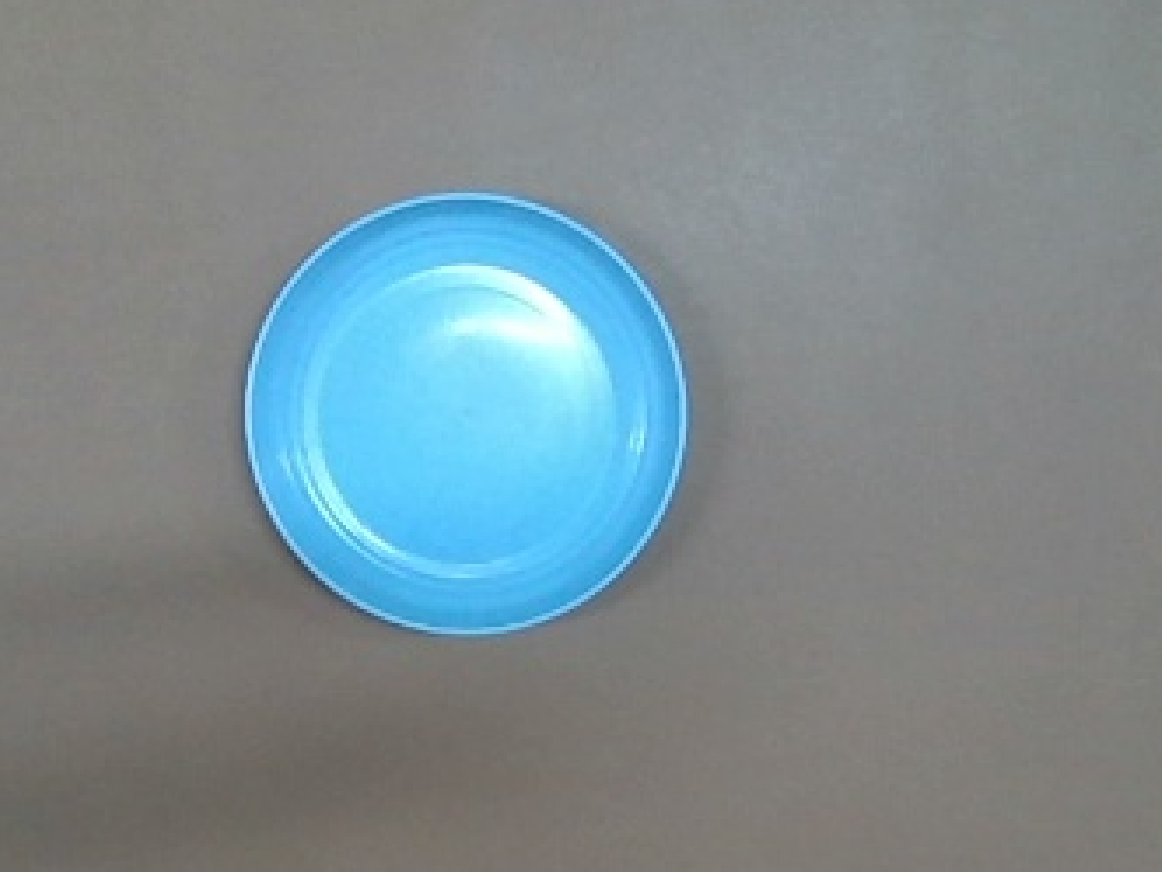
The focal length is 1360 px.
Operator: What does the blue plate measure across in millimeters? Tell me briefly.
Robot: Approximately 198 millimeters.
